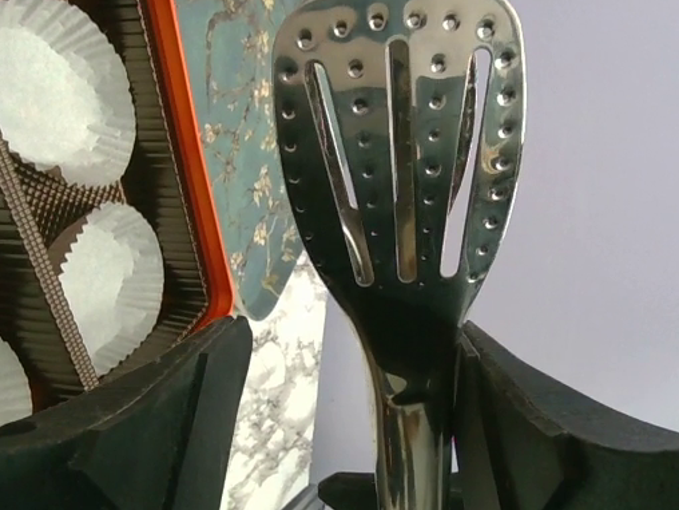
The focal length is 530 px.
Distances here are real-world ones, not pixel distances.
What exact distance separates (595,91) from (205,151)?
1.750 ft

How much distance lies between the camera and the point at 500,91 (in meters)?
0.10

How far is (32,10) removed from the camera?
23.1 centimetres

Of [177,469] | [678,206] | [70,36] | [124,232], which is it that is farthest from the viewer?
[678,206]

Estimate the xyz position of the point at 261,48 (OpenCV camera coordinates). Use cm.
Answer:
(-6.7, -17.8, 45.8)

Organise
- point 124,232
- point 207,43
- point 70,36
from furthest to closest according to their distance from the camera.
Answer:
1. point 207,43
2. point 124,232
3. point 70,36

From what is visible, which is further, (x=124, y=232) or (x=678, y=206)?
(x=678, y=206)

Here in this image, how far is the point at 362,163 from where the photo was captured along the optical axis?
11.1cm

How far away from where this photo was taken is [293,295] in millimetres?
590

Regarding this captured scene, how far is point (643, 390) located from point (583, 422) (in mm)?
672

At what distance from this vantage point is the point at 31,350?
0.23 metres

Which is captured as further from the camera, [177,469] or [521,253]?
[521,253]

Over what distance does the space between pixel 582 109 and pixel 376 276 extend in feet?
2.19

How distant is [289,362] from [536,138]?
1.416 feet

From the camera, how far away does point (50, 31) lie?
9.65 inches

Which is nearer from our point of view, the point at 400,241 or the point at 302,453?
the point at 400,241

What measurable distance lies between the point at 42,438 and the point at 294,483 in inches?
25.03

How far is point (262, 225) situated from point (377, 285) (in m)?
0.39

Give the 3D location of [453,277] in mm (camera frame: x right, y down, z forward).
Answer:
(26, 5, 116)

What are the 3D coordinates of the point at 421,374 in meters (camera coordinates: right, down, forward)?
(0.020, 0.029, 0.125)

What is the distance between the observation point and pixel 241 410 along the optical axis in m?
0.49

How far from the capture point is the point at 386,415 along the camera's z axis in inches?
5.21

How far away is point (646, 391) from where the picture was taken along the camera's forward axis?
0.63m
